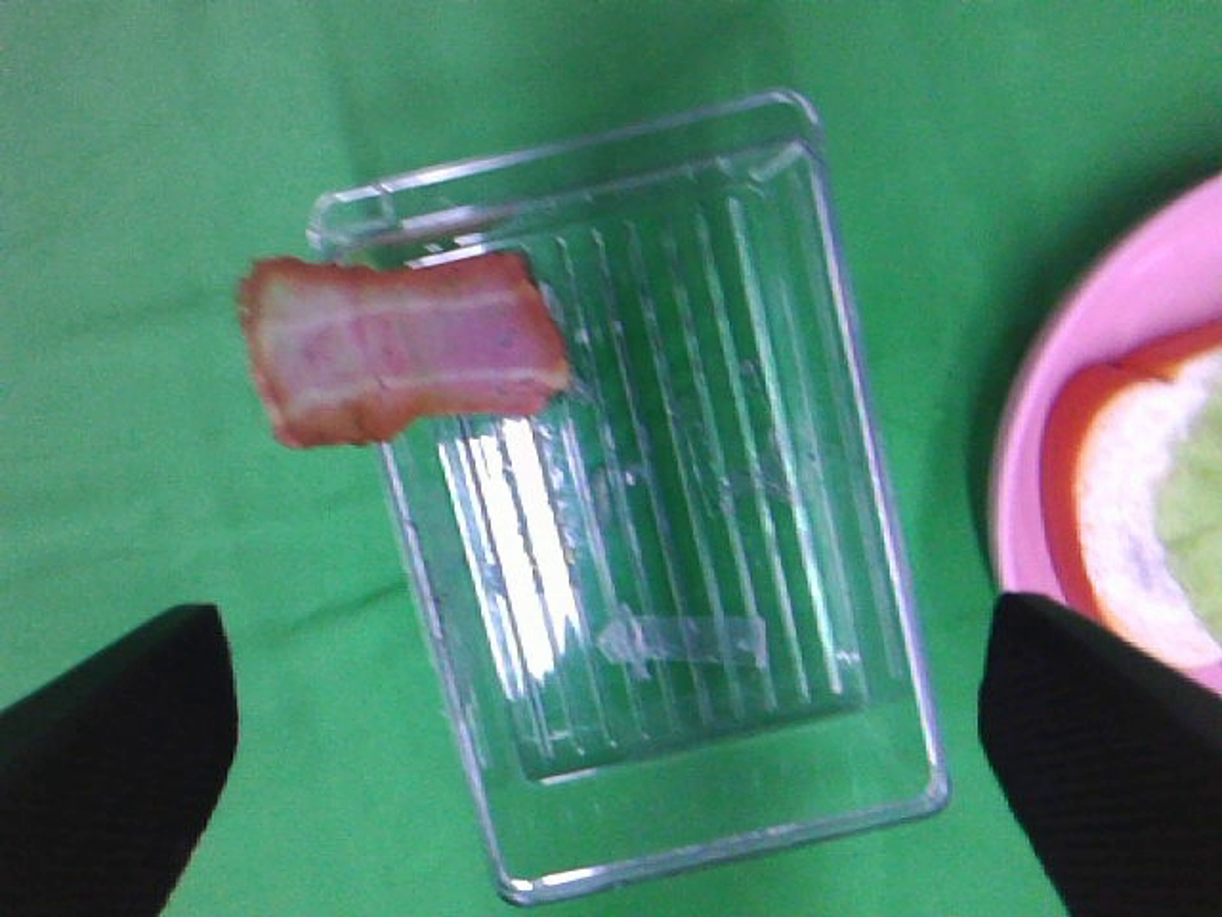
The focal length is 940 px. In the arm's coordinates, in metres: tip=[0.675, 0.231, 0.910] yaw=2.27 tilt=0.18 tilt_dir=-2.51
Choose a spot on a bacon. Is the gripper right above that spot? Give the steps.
Bacon: at (363, 352)
Going straight down, the gripper lands at: (589, 414)
Gap right in the image ~ -0.060 m
Gap up in the image ~ 0.024 m
Image right, in the arm's axes = (cos(yaw), sin(yaw)) = (cos(2.27), sin(2.27)) = (-0.644, 0.765)
Image up, in the arm's axes = (-sin(yaw), cos(yaw)) = (-0.765, -0.644)
Move = gap right * image right + gap up * image up = -0.060 * (-0.644, 0.765) + 0.024 * (-0.765, -0.644) = (0.020, -0.061) m
New position = tip + move = (0.675, 0.231) + (0.020, -0.061) = (0.695, 0.170) m
Length of the move = sqrt(0.020**2 + (-0.061)**2) = 0.064 m
Lined up (within 0.02 m)? 0.064 >= 0.02, so no
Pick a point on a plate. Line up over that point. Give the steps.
Plate: at (1156, 285)
Going straight down, the gripper lands at: (589, 414)
Gap right in the image ~ 0.169 m
Gap up in the image ~ 0.043 m
Image right, in the arm's axes = (cos(yaw), sin(yaw)) = (cos(2.27), sin(2.27)) = (-0.644, 0.765)
Image up, in the arm's axes = (-sin(yaw), cos(yaw)) = (-0.765, -0.644)
Move = gap right * image right + gap up * image up = 0.169 * (-0.644, 0.765) + 0.043 * (-0.765, -0.644) = (-0.142, 0.102) m
New position = tip + move = (0.675, 0.231) + (-0.142, 0.102) = (0.533, 0.333) m
Length of the move = sqrt((-0.142)**2 + 0.102**2) = 0.175 m
Lined up to begin with (within 0.02 m)? 0.175 >= 0.02, so no
